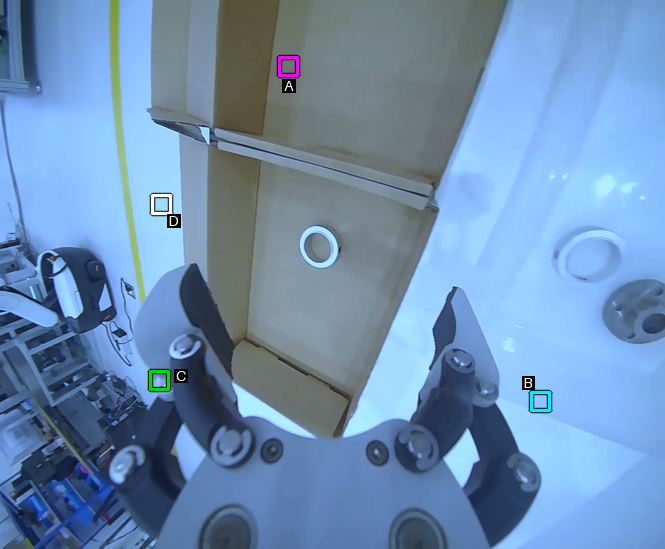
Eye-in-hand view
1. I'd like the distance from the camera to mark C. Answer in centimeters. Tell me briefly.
Approximately 7.9 centimetres.
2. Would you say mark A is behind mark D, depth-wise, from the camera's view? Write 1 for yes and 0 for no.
0
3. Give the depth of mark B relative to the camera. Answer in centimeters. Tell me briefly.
I'd say 24.8 centimetres.
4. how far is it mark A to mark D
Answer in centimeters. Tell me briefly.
Best guess: 153.3 centimetres.
